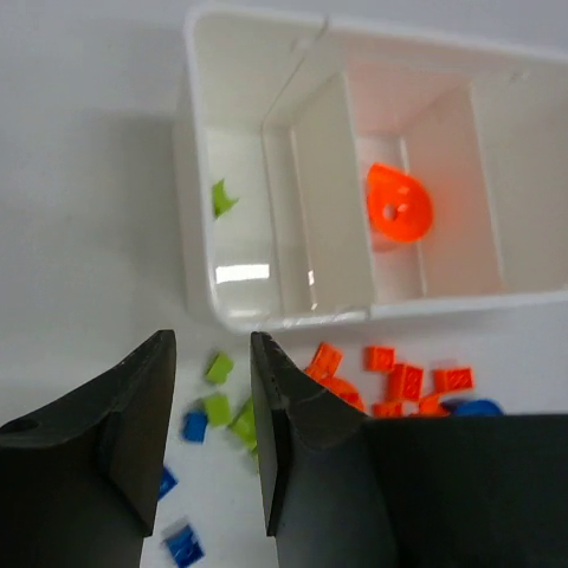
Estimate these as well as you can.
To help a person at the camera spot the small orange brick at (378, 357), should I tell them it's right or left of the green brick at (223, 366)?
Right.
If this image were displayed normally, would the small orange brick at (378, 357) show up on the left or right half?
Right.
